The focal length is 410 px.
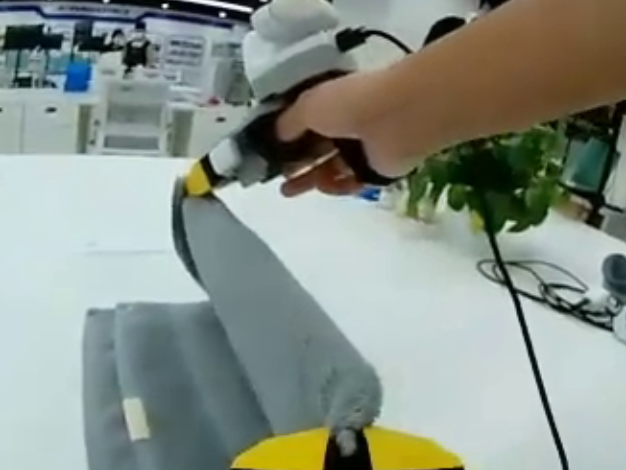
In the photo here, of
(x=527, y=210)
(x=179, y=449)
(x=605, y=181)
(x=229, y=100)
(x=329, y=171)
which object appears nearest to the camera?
(x=179, y=449)

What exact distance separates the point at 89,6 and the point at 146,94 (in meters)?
4.252

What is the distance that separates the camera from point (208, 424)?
284mm

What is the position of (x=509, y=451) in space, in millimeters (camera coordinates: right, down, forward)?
(171, 195, 296)

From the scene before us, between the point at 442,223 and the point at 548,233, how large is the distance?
49.2 centimetres

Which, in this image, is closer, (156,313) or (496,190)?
(156,313)

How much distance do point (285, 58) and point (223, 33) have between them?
21.400 feet

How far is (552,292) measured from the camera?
2.145 ft

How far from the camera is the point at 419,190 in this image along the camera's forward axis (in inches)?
33.04

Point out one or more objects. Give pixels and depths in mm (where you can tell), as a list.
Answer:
- black cable [542,392]
- potted plant [502,190]: 740 mm
- grey towel [175,411]: 289 mm

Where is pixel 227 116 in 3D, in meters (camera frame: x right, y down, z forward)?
(-0.611, -0.828, 2.738)

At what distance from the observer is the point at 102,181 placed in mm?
800

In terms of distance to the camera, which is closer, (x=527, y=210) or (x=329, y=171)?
(x=329, y=171)

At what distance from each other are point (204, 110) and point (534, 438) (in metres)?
2.737

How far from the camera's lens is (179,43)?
568.9 centimetres

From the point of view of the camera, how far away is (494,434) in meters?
0.317

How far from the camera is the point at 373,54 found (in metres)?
3.381

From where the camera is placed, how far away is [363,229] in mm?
823
